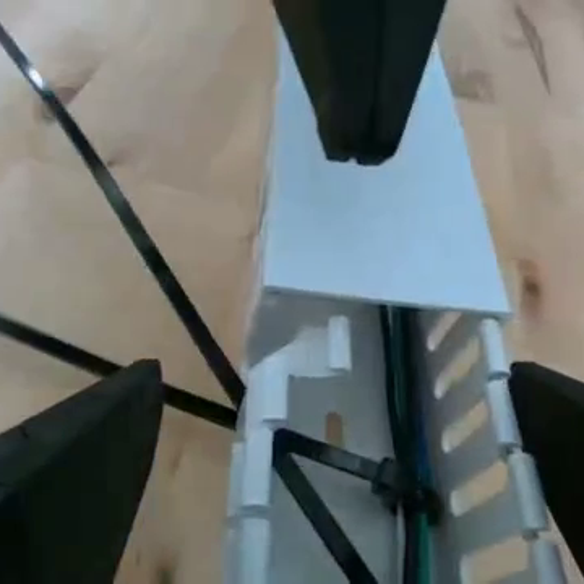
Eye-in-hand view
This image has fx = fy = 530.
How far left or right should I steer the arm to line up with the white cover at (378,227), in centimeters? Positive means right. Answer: +0.8
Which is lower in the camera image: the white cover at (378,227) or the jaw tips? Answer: the jaw tips
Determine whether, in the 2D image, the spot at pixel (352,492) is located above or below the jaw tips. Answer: below
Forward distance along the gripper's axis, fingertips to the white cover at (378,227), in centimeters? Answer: 1.5
